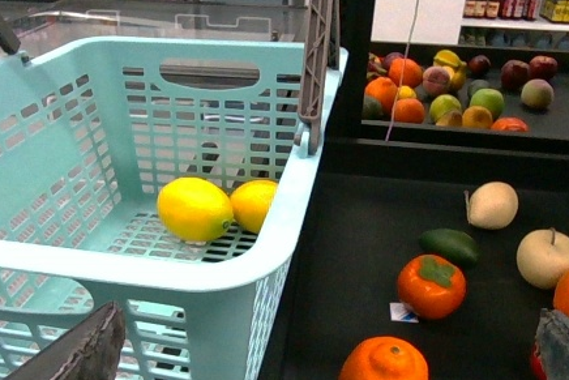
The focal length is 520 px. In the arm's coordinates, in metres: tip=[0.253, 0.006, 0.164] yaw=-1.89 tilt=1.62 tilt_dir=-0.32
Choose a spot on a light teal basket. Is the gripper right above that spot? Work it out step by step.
Light teal basket: pixel (18, 173)
Going straight down, the gripper lands: below the image
Error right in the image ≈ -0.227 m
Error up in the image ≈ 0.325 m
Image right, in the arm's axes = (cos(yaw), sin(yaw)) = (cos(-1.89), sin(-1.89)) = (-0.314, -0.949)
Image up, in the arm's axes = (-sin(yaw), cos(yaw)) = (0.949, -0.314)
Move = error right × image right + error up × image up = -0.227 × (-0.314, -0.949) + 0.325 × (0.949, -0.314) = (0.380, 0.113) m
Goal = tip + move = (0.253, 0.006) + (0.380, 0.113) = (0.633, 0.119) m
Distance to move = √(0.380² + 0.113²) = 0.396 m
Lined up (within 0.02 m)? 0.396 ≥ 0.02, so no
